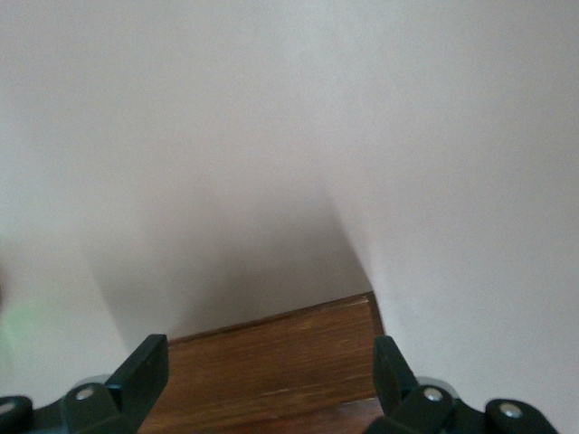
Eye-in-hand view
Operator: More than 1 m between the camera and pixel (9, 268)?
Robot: No
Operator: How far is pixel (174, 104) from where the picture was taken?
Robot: 0.474 m
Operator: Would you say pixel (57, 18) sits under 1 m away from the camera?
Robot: Yes
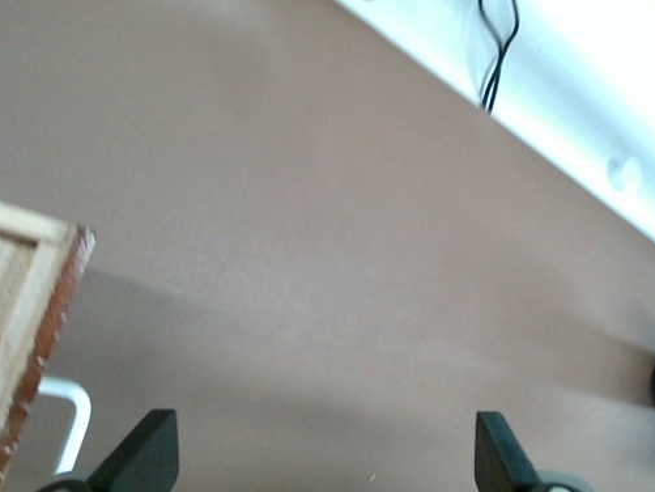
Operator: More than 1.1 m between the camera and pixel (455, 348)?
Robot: No
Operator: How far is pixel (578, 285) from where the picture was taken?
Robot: 0.773 m
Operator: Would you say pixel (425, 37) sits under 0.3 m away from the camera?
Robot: No
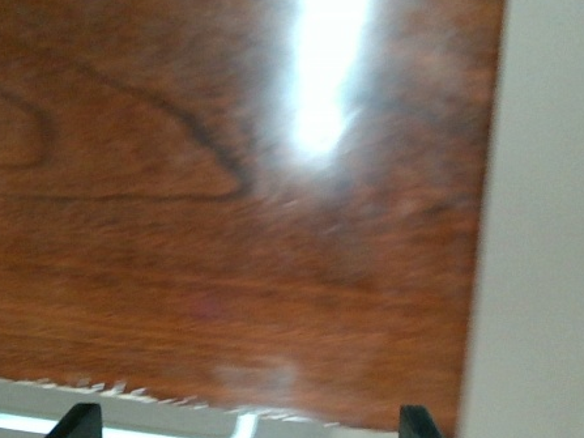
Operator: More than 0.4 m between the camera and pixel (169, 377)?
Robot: No
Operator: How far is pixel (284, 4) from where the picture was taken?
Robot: 0.247 m
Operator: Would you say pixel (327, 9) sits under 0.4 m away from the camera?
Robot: Yes
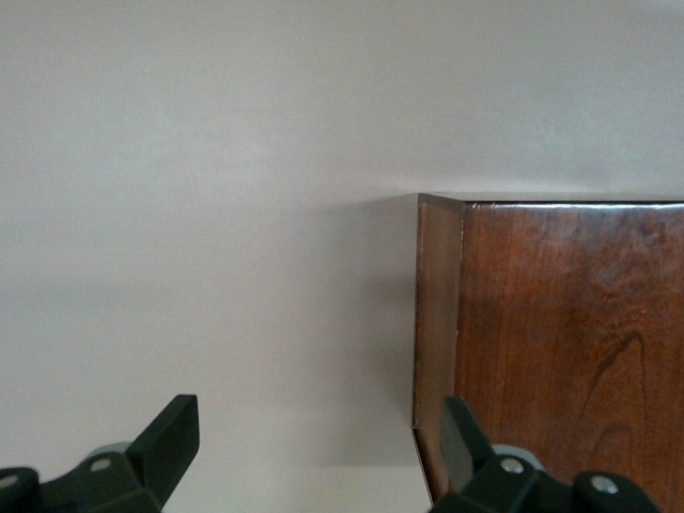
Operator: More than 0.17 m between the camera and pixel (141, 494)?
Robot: No
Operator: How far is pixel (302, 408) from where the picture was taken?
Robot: 0.606 m
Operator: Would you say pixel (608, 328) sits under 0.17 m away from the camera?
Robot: No
